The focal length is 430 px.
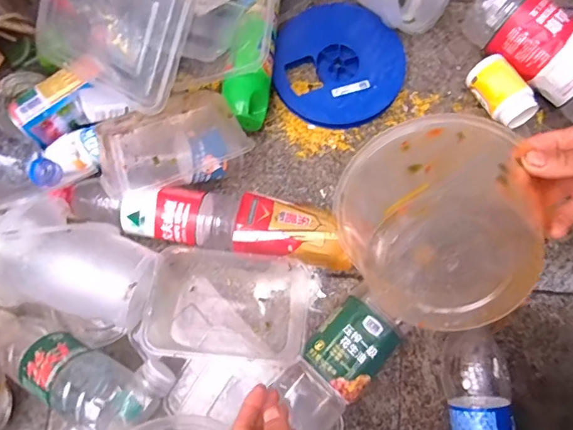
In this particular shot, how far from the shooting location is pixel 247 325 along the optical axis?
1.695 feet

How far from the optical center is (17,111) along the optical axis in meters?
0.518

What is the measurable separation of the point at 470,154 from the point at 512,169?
0.114 feet

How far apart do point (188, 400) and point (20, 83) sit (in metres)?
0.442

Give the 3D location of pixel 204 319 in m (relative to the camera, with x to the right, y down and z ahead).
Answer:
(-0.098, 0.125, 0.522)

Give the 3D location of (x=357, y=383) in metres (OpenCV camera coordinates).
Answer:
(0.072, 0.168, 0.433)

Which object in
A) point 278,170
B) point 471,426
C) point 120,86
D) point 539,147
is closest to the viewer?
point 539,147

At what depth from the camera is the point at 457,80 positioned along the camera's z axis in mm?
585

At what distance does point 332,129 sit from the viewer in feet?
1.876

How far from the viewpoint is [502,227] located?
271 millimetres

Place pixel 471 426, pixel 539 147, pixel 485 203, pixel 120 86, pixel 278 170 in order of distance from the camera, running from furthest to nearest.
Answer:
1. pixel 278 170
2. pixel 120 86
3. pixel 471 426
4. pixel 539 147
5. pixel 485 203

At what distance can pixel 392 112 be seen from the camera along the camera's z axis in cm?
57.5

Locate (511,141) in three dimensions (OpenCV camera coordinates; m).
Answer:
(0.163, -0.054, 0.309)

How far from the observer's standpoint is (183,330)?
521mm

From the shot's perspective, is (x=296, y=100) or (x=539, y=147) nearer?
(x=539, y=147)

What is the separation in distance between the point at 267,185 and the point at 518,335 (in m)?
0.356

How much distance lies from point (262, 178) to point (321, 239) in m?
0.135

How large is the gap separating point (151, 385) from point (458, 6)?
2.080 ft

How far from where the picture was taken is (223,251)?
490 mm

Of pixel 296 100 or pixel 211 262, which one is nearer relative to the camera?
pixel 211 262

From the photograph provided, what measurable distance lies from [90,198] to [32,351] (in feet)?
0.610

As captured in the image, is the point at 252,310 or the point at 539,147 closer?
the point at 539,147

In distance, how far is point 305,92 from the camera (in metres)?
0.585
